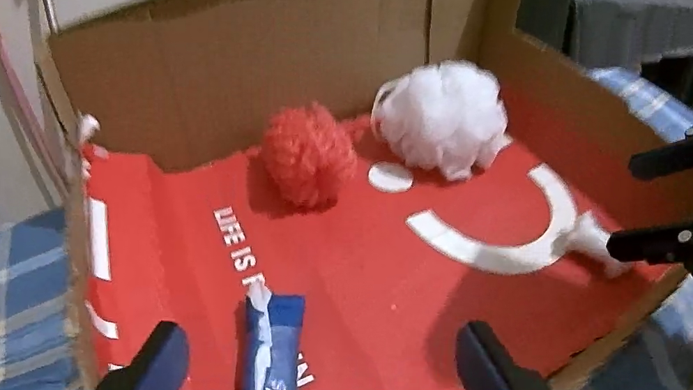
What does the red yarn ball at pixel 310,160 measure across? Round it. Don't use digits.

Two inches.

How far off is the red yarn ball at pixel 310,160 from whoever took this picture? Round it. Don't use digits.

Ten inches.

